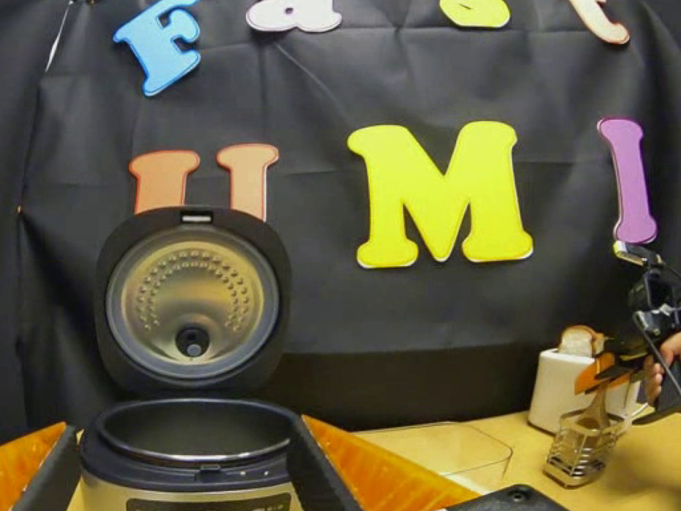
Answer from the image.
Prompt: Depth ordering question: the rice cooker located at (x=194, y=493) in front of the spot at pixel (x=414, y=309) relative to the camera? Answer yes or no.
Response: Yes.

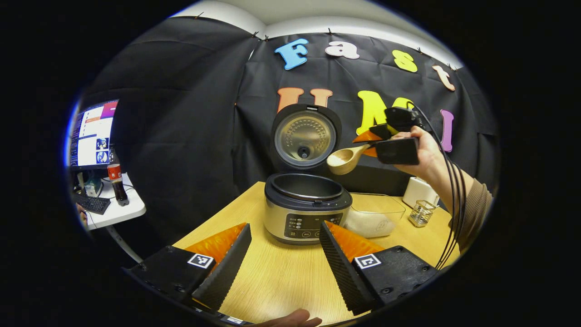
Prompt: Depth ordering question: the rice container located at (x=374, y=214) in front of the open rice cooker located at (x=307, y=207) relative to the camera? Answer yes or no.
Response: No.

